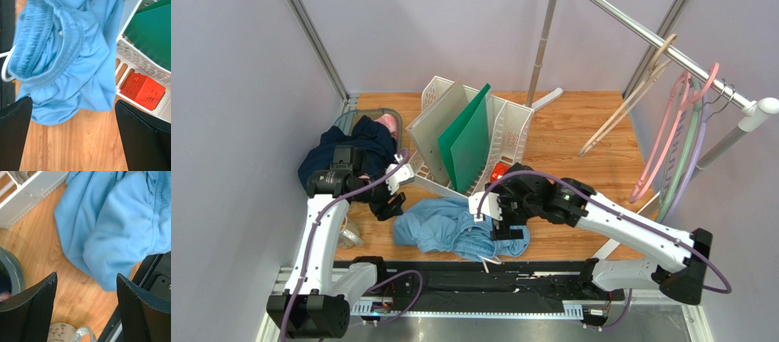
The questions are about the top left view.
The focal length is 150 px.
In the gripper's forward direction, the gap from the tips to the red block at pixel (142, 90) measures 10.8 centimeters.
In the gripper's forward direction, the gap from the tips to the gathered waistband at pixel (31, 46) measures 11.3 centimeters.
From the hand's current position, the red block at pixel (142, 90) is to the right.
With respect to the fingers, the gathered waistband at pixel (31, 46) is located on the left.
